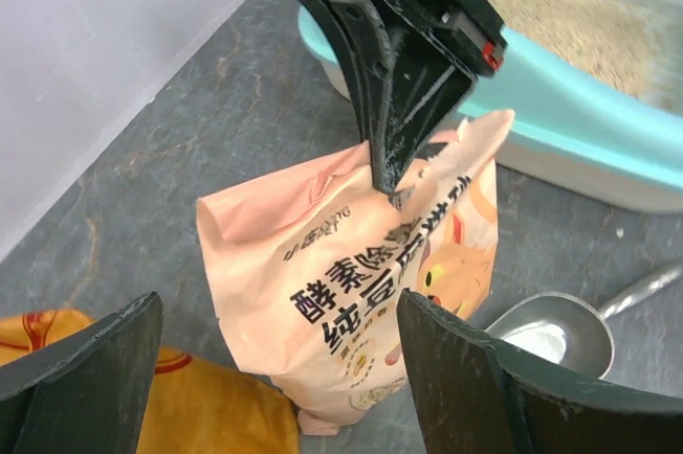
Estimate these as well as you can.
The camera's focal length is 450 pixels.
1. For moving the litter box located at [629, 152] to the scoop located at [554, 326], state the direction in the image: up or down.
down
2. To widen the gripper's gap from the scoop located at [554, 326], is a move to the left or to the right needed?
left
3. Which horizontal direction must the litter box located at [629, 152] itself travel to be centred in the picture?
left
